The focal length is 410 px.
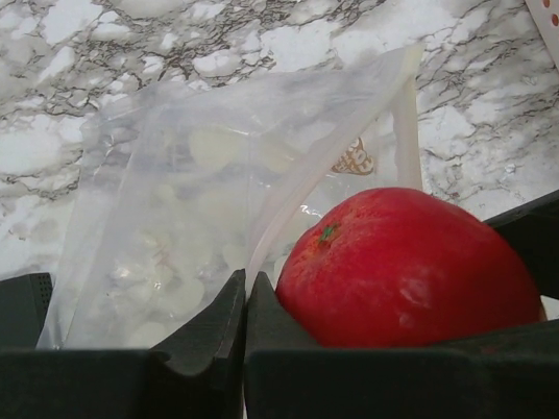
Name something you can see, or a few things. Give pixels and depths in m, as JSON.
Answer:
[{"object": "bag", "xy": [193, 203], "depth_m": 0.331}, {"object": "glossy red fruit", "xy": [403, 270], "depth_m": 0.099}]

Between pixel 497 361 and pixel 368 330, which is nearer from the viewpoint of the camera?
pixel 497 361

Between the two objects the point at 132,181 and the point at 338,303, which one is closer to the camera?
the point at 338,303

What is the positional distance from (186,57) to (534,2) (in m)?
0.27

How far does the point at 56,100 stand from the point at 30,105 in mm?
26

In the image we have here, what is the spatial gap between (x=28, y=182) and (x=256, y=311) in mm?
334

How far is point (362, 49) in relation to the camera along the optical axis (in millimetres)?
331

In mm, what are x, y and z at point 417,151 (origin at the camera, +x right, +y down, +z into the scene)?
(105, -44, 315)

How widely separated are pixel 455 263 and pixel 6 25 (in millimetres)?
437

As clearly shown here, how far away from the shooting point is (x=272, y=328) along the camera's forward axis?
0.09 meters

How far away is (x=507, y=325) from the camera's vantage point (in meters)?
0.10

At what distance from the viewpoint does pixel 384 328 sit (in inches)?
3.74

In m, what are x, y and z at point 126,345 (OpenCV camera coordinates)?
(-0.124, 0.111, 0.323)

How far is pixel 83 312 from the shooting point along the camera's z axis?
1.082ft

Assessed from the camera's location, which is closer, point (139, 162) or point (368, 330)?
point (368, 330)

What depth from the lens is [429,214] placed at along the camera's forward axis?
0.369 ft

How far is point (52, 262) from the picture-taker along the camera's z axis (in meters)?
0.34

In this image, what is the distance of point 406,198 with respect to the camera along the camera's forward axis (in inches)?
4.73
